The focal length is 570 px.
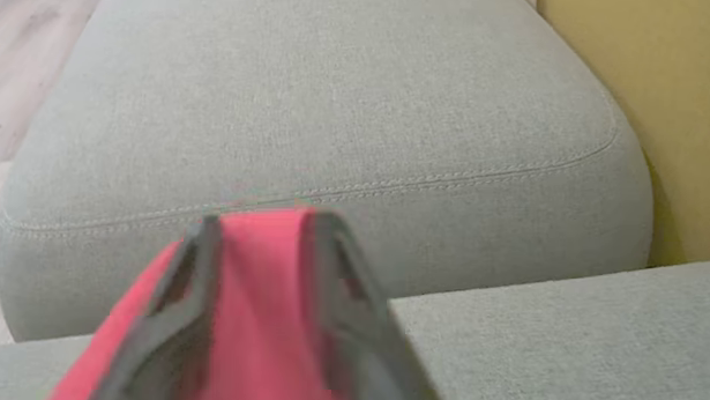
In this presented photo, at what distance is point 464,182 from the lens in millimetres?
439

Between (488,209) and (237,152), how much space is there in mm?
196

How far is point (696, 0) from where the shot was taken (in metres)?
0.438

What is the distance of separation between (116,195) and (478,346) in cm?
29.5

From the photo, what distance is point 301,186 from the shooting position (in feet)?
1.419

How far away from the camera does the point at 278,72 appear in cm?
51.0

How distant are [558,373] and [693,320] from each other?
76 mm

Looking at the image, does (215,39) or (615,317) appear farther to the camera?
(215,39)

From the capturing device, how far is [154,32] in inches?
23.60

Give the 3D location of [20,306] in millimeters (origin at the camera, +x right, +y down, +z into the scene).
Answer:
(-277, 90, 437)

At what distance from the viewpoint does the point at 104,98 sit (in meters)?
0.511

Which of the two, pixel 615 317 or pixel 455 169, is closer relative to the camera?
pixel 615 317

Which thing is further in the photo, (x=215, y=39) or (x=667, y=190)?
(x=215, y=39)

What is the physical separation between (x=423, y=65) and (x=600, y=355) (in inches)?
12.06

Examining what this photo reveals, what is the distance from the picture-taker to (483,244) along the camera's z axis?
450mm

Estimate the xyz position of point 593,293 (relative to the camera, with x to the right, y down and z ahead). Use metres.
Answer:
(0.120, 0.047, 0.315)

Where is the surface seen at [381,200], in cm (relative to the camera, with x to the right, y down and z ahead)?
(1.9, 0.0, 43.5)

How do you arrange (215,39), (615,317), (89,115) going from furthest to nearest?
1. (215,39)
2. (89,115)
3. (615,317)

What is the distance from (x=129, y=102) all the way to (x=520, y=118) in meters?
0.334

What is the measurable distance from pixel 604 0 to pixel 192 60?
1.270 ft

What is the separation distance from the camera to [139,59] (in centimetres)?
55.7

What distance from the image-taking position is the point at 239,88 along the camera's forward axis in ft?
1.626

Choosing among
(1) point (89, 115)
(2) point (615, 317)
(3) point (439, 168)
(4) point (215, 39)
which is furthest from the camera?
(4) point (215, 39)
